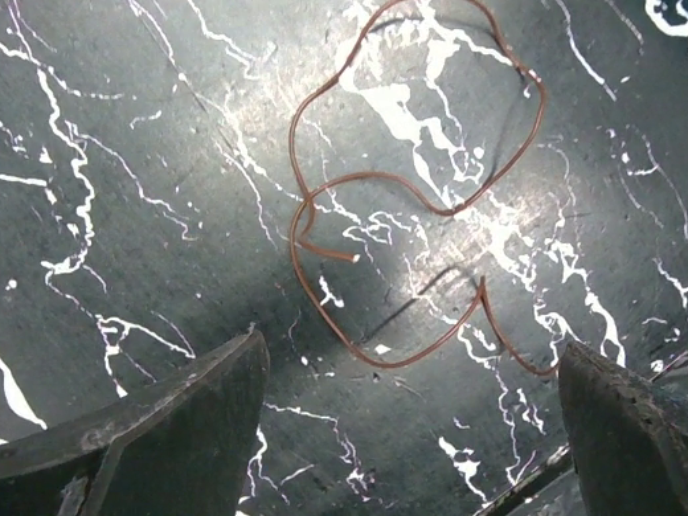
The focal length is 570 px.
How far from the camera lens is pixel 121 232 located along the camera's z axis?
0.800 feet

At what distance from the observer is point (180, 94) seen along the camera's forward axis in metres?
0.240

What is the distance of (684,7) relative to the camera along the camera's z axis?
0.253 m

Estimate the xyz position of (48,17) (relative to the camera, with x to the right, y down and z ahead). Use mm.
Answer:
(-111, -91, 234)

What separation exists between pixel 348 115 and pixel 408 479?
0.168m

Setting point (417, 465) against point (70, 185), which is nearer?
point (70, 185)

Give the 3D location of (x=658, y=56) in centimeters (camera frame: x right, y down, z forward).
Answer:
(14.8, -9.6, 25.5)

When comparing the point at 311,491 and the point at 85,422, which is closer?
the point at 85,422

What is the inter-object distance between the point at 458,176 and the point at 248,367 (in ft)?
0.494

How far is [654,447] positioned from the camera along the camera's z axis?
0.082 metres

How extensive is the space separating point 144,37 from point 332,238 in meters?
0.108

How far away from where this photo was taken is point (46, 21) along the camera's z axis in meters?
0.234

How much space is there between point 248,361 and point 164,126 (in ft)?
0.455

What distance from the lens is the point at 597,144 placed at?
0.841 feet

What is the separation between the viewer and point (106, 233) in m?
0.243

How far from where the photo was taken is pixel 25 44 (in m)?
0.235
